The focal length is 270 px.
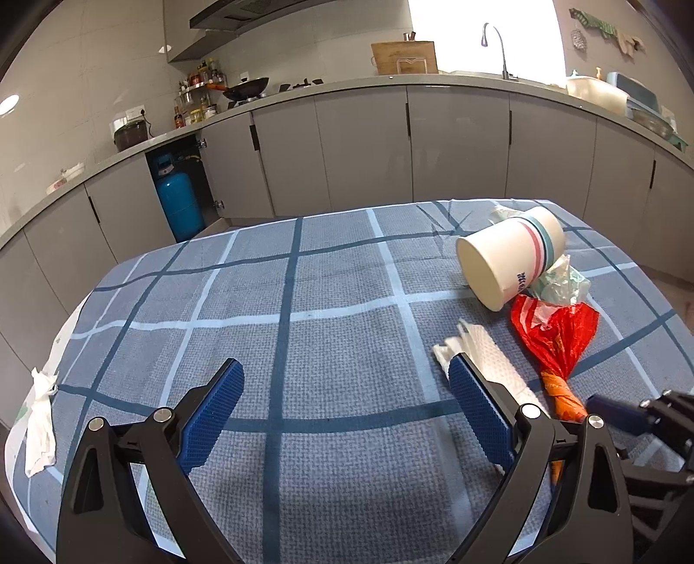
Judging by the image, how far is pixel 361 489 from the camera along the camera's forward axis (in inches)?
4.61

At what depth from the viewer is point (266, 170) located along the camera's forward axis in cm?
137.3

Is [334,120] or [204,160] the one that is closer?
[334,120]

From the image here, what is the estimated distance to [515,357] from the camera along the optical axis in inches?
6.64

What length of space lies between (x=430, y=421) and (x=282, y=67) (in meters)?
2.114

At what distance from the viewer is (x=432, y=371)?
171mm

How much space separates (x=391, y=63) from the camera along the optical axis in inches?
43.65

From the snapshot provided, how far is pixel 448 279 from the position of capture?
0.800 feet

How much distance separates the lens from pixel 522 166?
0.867 metres

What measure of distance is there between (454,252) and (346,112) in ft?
3.456

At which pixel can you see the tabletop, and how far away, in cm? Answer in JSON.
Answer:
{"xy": [303, 281], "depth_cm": 27.6}

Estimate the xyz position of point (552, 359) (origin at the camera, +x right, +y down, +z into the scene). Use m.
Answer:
(0.146, 0.053, 0.140)

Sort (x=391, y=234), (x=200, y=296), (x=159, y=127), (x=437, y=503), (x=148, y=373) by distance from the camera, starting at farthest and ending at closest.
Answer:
(x=159, y=127) > (x=391, y=234) > (x=200, y=296) > (x=148, y=373) > (x=437, y=503)

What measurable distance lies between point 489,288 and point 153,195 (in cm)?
160.3

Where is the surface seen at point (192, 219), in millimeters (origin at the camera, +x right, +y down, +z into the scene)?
(-1007, -437, 1552)

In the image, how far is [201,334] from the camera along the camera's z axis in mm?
231

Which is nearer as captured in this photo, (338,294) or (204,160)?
(338,294)

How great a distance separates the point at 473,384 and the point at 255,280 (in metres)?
0.256
